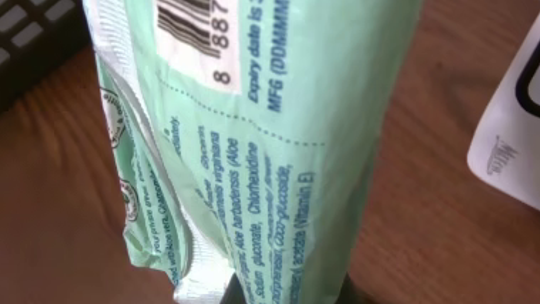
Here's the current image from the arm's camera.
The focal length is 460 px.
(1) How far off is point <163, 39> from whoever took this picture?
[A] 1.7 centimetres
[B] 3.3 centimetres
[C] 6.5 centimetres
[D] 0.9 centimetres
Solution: C
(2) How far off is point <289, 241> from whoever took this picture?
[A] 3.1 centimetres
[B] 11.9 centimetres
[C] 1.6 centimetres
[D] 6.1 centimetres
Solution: D
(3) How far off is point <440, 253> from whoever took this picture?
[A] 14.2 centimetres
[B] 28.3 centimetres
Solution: B
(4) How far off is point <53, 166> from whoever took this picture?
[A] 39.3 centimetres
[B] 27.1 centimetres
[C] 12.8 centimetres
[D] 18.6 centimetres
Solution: A
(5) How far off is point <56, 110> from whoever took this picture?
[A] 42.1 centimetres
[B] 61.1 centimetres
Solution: A
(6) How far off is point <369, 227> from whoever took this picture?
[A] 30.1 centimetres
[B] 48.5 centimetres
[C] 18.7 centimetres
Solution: A
